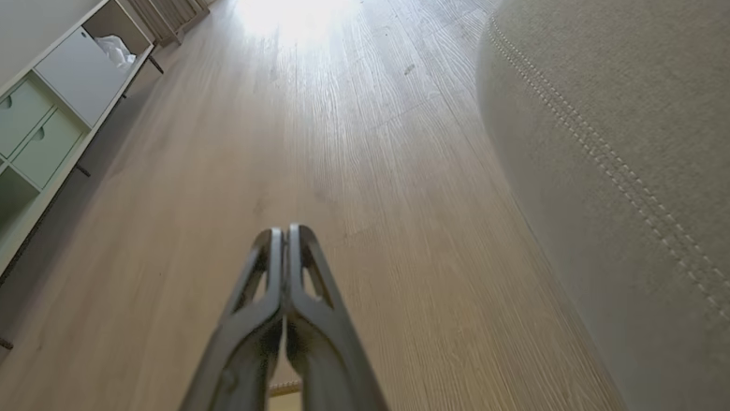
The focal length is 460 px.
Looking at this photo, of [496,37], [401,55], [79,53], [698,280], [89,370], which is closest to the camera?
[698,280]

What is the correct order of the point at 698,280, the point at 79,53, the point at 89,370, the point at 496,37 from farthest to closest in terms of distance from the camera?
the point at 79,53
the point at 89,370
the point at 496,37
the point at 698,280

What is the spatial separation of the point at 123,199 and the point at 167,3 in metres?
1.97

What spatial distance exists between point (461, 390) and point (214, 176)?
90.9cm

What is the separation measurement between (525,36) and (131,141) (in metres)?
1.89

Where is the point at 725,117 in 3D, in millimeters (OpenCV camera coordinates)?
(165, -41, 239)

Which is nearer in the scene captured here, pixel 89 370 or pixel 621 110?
pixel 621 110

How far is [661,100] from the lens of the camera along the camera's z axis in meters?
0.27

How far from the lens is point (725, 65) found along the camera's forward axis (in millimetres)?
254

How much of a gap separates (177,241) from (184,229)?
0.03m

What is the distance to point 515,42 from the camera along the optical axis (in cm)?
40.8

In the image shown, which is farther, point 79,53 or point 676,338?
point 79,53

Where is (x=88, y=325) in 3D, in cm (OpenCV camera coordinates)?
(-67.3, 30.0, 107.2)

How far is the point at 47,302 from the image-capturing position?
1.26 metres

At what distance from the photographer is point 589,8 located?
35.3 cm

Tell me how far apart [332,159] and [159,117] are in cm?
123.9

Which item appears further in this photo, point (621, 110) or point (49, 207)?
point (49, 207)

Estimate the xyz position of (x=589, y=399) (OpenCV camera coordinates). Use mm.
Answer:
(222, 194, 529)

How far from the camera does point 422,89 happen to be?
105.4 cm

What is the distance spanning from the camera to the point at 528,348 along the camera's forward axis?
1.932 feet

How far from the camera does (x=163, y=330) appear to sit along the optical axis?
917 mm

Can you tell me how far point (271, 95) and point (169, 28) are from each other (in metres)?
1.90

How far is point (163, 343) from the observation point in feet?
2.93
